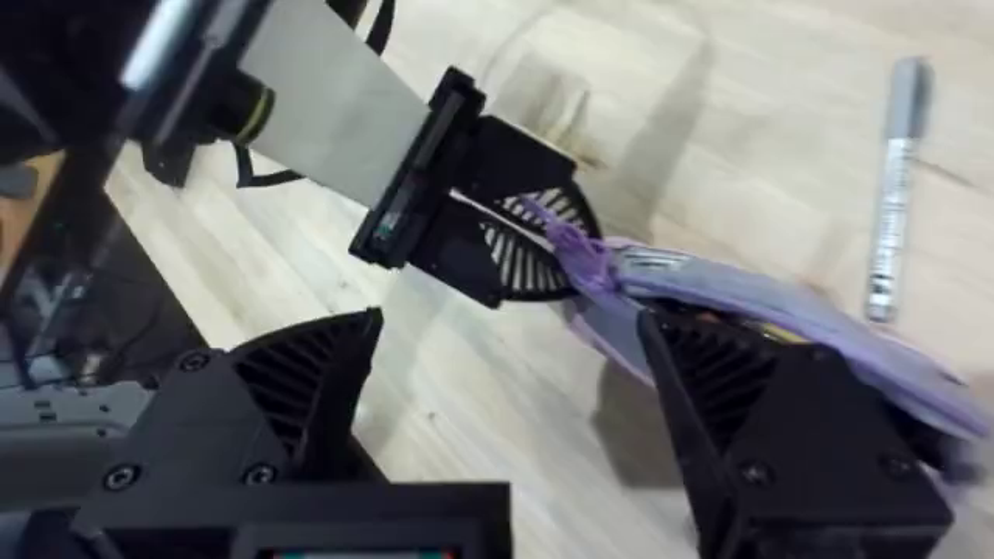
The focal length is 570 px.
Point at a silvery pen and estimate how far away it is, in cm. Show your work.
Location: (892, 185)
Edges: (877, 322), (915, 57)
Span in the image = sqrt((915 - 877)^2 + (322 - 57)^2) = 268 px
Physical span: about 14.4 cm
Distance from the camera = focal length * physical span / span in the image = 570 * 14.4 / 268 = 30.6 cm
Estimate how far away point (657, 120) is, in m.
0.382
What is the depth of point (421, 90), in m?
0.499
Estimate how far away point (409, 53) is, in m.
0.514
